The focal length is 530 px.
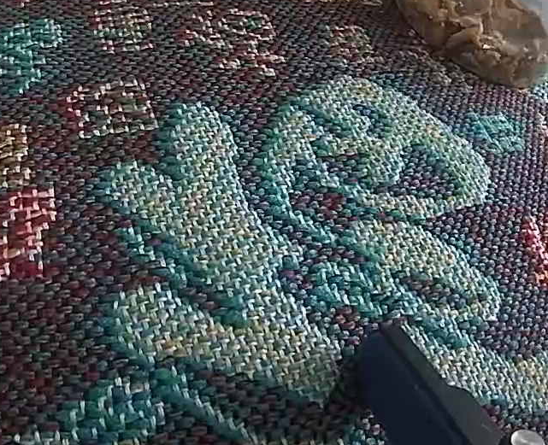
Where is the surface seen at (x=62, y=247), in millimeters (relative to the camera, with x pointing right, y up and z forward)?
(-50, -6, 119)

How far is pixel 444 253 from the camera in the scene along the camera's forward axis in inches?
5.68

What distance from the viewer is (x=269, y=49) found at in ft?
0.57

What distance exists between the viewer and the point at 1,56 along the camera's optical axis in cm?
14.6

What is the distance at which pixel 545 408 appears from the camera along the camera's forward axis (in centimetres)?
12.6

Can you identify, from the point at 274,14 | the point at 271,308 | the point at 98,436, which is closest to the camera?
the point at 98,436

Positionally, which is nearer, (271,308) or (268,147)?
(271,308)

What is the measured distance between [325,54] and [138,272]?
0.10m

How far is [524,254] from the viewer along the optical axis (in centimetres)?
15.1

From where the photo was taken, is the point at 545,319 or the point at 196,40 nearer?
the point at 545,319

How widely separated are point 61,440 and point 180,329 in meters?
0.04

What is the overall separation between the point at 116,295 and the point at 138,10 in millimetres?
107

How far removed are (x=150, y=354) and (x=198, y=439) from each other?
0.02m

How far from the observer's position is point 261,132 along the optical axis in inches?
5.97

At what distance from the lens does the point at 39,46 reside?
0.15 m

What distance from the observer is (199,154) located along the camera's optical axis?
5.60 inches

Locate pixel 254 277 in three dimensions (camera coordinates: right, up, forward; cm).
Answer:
(-0.4, -1.3, 12.6)

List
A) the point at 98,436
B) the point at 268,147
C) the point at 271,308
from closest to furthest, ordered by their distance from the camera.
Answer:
the point at 98,436, the point at 271,308, the point at 268,147

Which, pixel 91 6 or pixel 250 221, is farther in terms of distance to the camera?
pixel 91 6

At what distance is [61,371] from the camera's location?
0.10m

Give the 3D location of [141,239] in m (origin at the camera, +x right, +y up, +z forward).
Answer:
(-0.032, -0.004, 0.125)

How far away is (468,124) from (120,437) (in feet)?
0.48

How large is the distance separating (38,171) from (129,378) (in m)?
0.06
